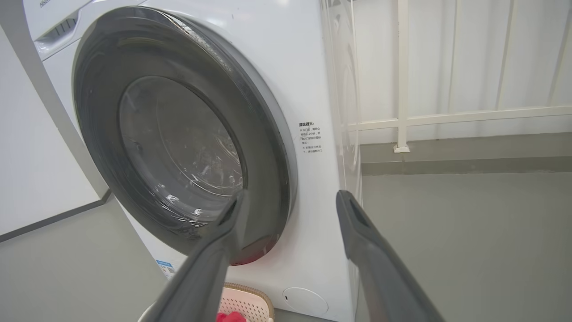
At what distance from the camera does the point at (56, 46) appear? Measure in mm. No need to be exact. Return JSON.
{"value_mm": 376}
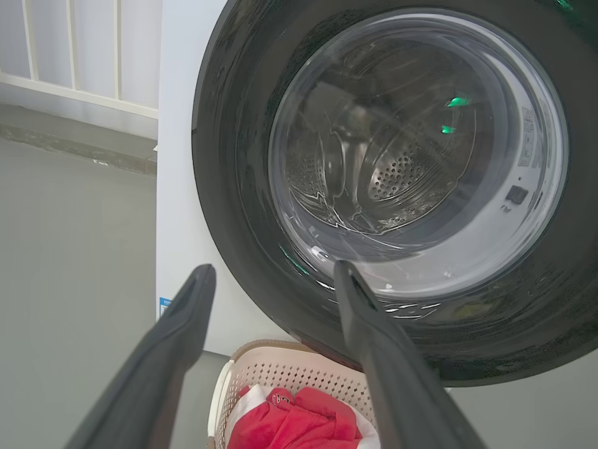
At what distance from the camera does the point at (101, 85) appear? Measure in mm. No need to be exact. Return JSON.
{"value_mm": 1050}
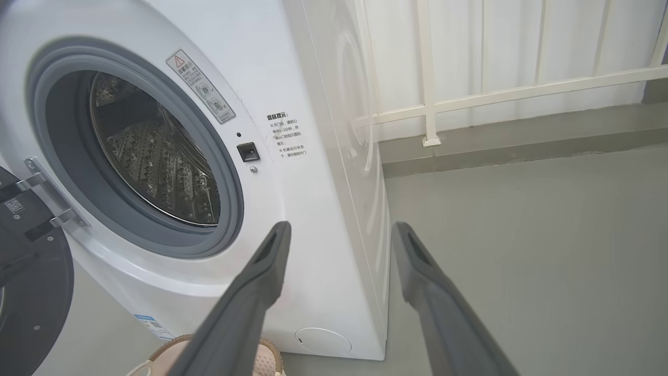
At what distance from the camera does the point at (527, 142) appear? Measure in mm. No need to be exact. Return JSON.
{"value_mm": 927}
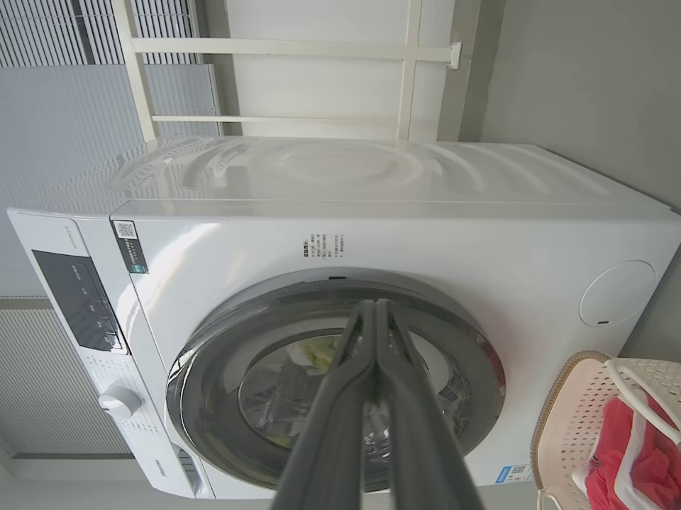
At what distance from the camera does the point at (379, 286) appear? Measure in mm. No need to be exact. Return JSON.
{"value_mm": 370}
